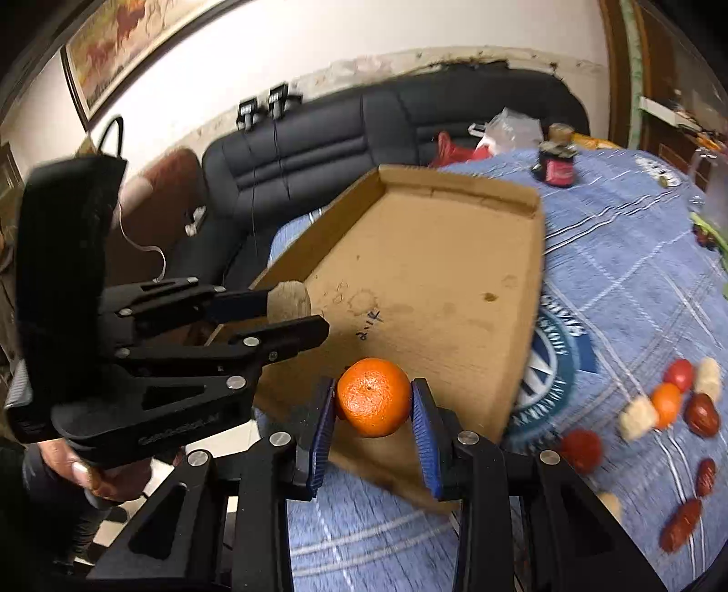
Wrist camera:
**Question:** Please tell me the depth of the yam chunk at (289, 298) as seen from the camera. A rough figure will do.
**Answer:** 16 centimetres

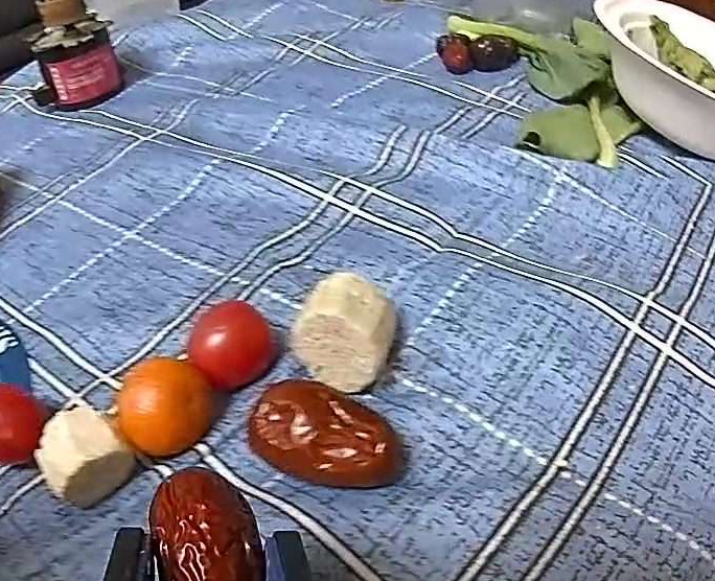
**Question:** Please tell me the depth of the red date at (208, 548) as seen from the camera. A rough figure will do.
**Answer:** 11 centimetres

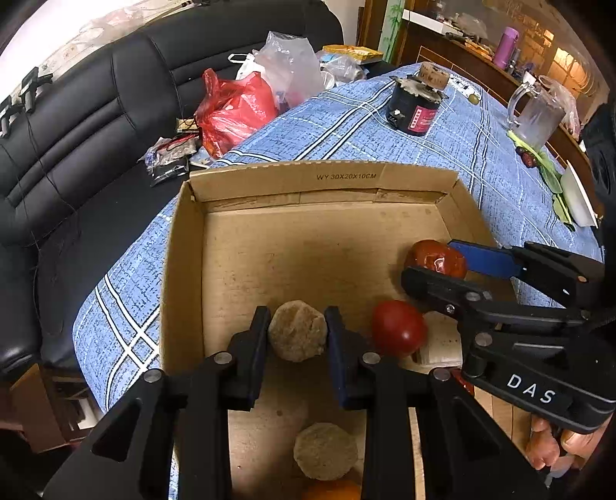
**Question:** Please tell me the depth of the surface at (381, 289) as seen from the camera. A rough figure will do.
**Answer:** 14 centimetres

